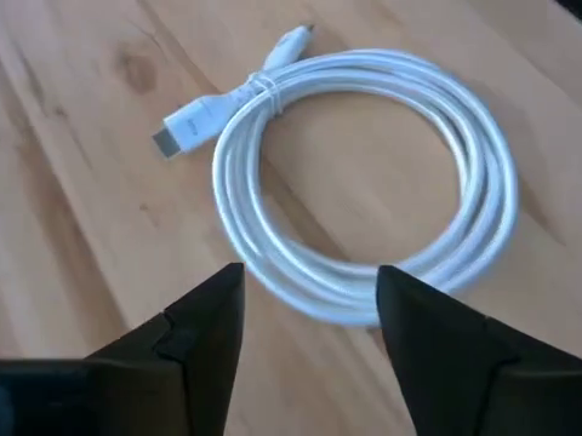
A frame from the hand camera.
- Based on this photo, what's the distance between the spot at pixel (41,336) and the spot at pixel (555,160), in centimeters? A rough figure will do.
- 27 centimeters
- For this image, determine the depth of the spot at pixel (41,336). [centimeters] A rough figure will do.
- 17 centimeters
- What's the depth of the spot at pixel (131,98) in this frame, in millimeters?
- 223 millimeters
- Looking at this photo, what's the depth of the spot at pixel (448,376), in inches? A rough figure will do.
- 3 inches
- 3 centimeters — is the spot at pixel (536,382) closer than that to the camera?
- no
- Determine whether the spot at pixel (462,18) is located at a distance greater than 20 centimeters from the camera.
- yes
